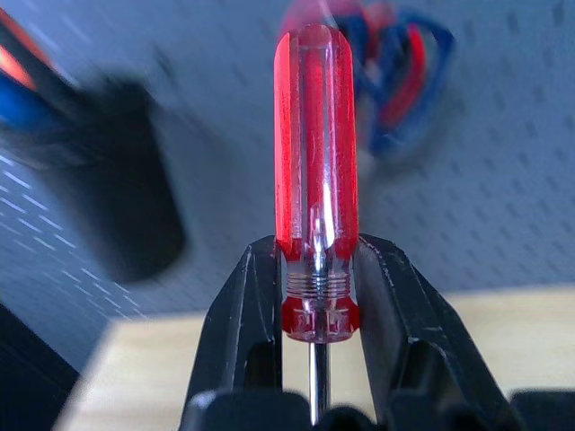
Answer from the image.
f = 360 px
[INFO] camera range to pixel [157, 325]: 41.1 cm
[INFO] measured depth of the red-handled screwdriver at pixel [314, 180]: 9.8 cm
[INFO] depth diff pixel [92, 389] - pixel [319, 265]: 27.7 cm
[INFO] pixel [234, 115] depth (from camera): 24.8 cm
[INFO] Euclidean distance pixel [92, 389] to the red-handled screwdriver at pixel [314, 180]: 39.7 cm
[INFO] pixel [207, 322] vs pixel [549, 155] nearer: Pixel [207, 322]
